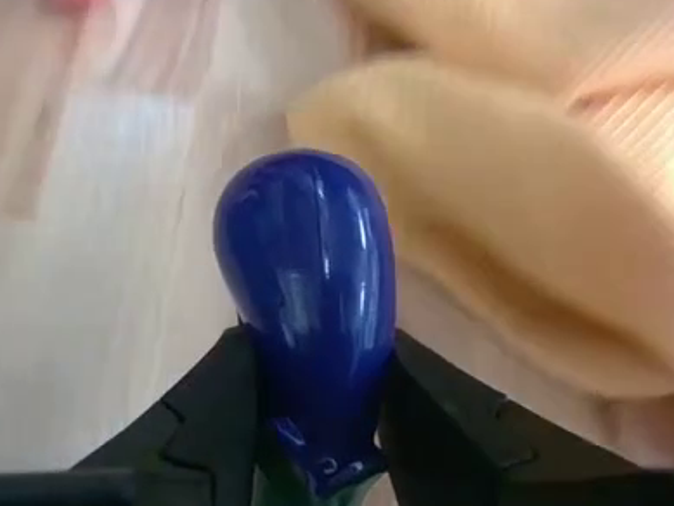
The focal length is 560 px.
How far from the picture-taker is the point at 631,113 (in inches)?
6.70

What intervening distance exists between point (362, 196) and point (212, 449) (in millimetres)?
53

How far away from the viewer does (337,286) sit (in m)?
0.093

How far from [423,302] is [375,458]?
0.081 metres

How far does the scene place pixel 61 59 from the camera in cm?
17.6

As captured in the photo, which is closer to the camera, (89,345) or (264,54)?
(89,345)

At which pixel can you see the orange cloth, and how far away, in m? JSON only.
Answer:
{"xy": [589, 172], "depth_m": 0.135}

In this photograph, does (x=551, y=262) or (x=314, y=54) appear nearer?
(x=551, y=262)

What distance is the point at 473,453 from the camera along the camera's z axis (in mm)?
67

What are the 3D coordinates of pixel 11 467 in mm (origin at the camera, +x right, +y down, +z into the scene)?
(-81, 53, 132)

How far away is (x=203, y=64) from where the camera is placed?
0.612ft

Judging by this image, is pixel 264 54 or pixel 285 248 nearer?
pixel 285 248

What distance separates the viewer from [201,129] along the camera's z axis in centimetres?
17.8

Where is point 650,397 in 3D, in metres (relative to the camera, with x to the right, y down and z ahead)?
(0.090, 0.042, 0.173)

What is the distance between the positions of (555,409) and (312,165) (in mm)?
113

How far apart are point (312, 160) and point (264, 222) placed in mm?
15

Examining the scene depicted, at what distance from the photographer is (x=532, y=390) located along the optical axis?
17.0cm

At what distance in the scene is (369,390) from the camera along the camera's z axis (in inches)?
3.72
